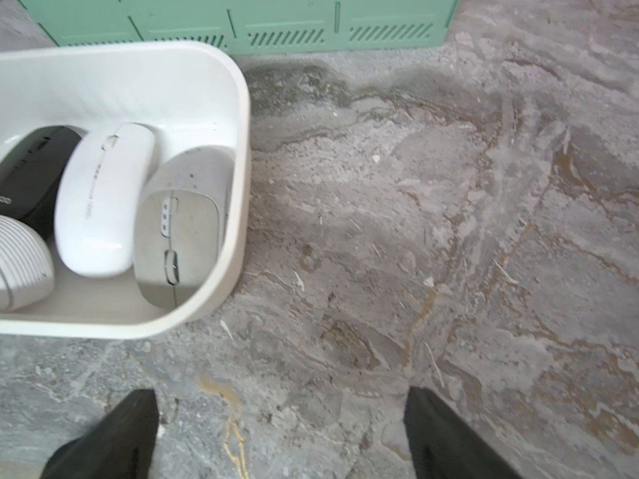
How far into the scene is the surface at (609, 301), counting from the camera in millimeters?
213
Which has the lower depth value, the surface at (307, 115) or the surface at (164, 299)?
surface at (164, 299)
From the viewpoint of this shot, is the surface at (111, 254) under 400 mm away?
yes
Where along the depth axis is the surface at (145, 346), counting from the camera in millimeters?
207
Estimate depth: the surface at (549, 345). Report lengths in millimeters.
207
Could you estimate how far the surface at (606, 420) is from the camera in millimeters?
197
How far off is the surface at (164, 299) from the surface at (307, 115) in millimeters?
161
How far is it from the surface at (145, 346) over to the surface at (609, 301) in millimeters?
283
